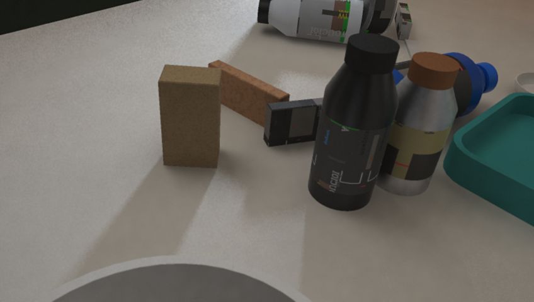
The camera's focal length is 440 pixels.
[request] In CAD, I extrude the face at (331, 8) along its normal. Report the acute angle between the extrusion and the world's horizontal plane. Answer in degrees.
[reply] around 47°
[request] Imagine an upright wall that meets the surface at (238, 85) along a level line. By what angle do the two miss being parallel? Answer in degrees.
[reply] around 0°
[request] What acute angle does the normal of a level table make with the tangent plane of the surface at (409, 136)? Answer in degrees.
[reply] around 0°
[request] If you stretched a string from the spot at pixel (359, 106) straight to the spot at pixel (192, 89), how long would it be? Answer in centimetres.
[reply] around 10.9 centimeters
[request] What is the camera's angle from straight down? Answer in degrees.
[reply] around 54°
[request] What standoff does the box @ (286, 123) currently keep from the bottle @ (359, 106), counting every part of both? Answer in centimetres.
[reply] around 3.7 centimeters
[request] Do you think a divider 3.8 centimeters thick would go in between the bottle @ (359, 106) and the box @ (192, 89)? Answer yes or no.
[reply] yes
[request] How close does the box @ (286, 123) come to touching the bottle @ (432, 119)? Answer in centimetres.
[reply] around 4.0 centimeters
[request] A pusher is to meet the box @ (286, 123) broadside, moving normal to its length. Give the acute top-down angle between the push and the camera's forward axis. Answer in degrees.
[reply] around 19°
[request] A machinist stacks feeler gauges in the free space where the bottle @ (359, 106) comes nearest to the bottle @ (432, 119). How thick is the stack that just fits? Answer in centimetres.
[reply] around 0.6 centimeters
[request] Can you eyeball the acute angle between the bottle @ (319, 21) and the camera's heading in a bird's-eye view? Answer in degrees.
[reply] around 86°
